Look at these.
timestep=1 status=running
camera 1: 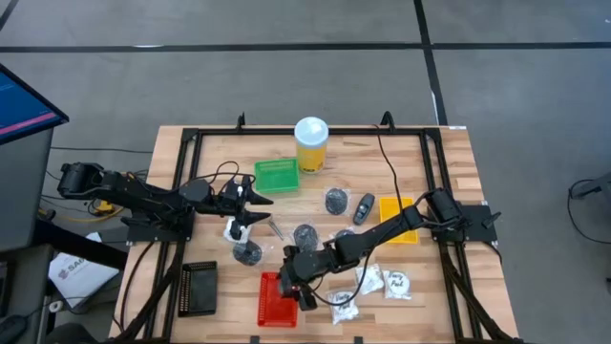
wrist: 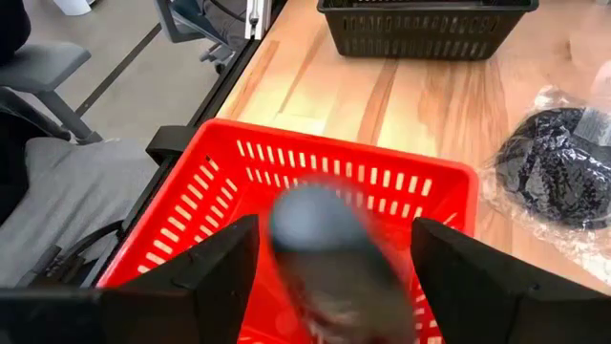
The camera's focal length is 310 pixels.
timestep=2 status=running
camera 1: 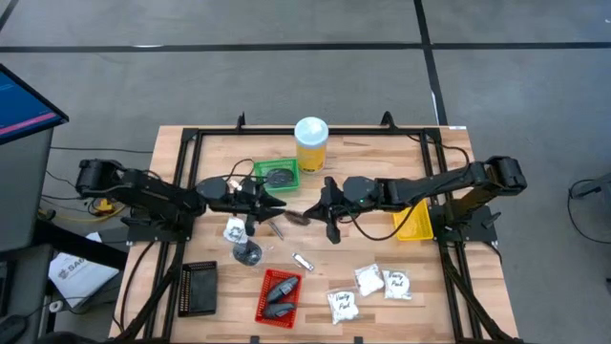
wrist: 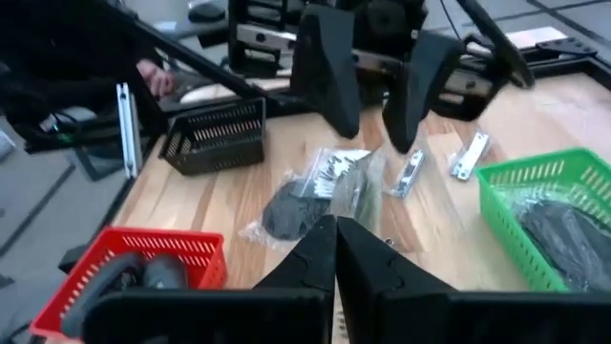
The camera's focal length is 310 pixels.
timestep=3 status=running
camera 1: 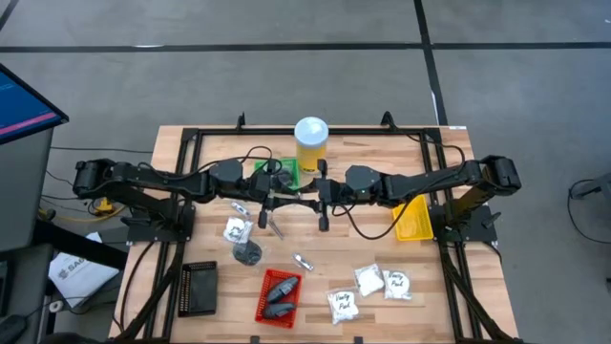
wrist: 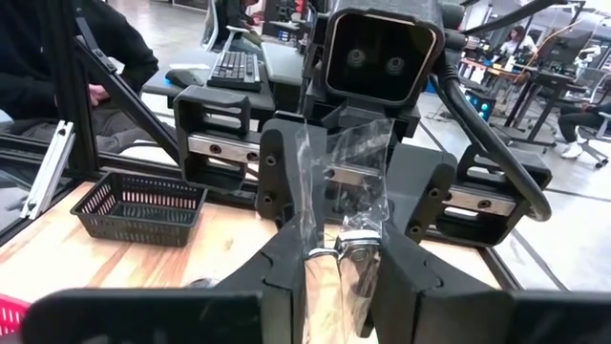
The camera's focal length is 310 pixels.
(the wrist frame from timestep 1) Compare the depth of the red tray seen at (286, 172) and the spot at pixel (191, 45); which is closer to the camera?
The red tray seen at (286, 172).
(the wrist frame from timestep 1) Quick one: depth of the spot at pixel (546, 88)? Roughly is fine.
24 cm.
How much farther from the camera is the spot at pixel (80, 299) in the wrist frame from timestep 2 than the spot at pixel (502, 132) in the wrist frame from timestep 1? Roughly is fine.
4 cm.
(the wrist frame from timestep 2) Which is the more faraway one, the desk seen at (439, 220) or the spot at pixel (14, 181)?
The spot at pixel (14, 181).
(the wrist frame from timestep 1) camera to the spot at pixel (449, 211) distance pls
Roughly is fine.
15 cm.
